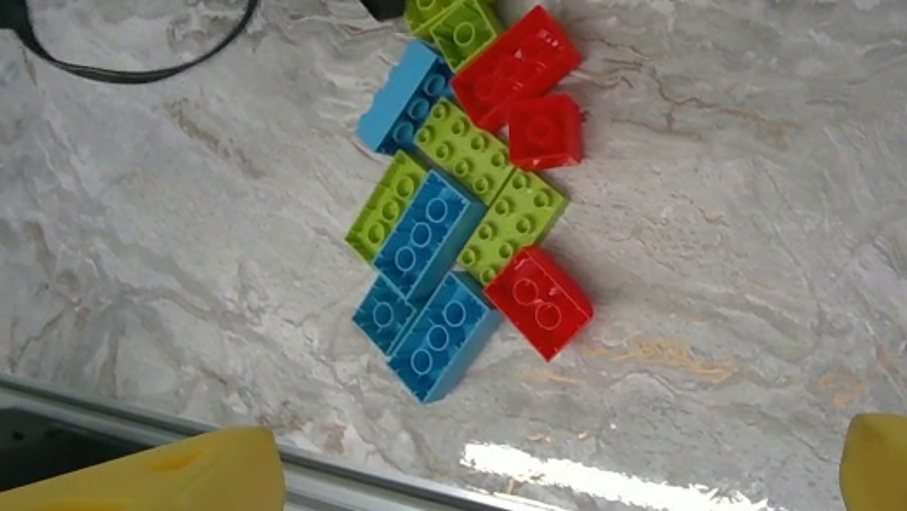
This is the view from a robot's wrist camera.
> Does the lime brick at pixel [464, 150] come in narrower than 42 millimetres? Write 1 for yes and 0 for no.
1
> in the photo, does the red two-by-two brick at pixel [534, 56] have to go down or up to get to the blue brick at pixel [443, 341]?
Down
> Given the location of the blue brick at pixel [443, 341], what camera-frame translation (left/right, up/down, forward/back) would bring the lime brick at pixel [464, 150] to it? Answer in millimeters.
Left: 10 millimetres, down: 102 millimetres, back: 10 millimetres
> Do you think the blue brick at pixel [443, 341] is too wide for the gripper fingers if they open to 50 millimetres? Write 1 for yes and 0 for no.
0
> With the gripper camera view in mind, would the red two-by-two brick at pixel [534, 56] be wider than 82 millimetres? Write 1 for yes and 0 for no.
0
